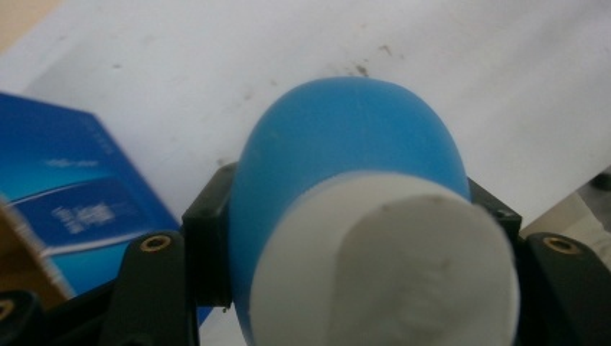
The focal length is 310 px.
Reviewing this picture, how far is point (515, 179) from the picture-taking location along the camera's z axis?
1.079ft

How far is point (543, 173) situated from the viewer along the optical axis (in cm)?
32.7

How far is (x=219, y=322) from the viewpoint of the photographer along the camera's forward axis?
350 millimetres

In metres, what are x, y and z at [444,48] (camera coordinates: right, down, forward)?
(0.145, -0.131, 0.326)

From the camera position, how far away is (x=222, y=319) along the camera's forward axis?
0.350m

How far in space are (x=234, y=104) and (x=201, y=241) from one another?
28.0 centimetres

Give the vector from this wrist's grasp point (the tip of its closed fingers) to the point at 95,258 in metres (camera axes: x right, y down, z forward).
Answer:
(-0.154, 0.051, 0.101)

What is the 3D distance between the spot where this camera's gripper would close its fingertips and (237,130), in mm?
246

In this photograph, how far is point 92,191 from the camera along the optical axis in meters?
0.257

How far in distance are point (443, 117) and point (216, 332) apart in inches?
13.48

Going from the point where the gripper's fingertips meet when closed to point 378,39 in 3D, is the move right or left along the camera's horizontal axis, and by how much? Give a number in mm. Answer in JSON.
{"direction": "right", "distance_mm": 67}

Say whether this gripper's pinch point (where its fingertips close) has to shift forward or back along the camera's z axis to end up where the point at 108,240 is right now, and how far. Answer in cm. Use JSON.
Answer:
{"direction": "forward", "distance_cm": 12.2}

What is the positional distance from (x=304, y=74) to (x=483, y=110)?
7.55 inches

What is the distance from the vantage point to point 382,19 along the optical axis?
327 mm

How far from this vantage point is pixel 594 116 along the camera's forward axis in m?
0.322

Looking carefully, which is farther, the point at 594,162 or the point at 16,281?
the point at 594,162

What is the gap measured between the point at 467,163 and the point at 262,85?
0.763 ft

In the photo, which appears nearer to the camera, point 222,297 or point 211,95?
point 222,297

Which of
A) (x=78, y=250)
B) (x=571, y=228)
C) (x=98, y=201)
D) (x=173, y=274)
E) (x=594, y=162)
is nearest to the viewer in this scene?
(x=173, y=274)

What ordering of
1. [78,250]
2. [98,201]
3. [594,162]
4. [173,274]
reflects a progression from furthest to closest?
1. [594,162]
2. [98,201]
3. [78,250]
4. [173,274]

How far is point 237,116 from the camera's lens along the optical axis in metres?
0.338

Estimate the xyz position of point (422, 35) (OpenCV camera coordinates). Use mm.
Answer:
(123, -145, 326)

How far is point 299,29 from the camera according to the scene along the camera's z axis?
0.331 metres

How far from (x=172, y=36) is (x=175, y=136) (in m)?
0.108

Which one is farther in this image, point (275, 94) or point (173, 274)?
point (275, 94)

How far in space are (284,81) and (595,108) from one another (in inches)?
12.79

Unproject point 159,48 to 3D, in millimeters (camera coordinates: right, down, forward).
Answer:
(-159, -136, 338)
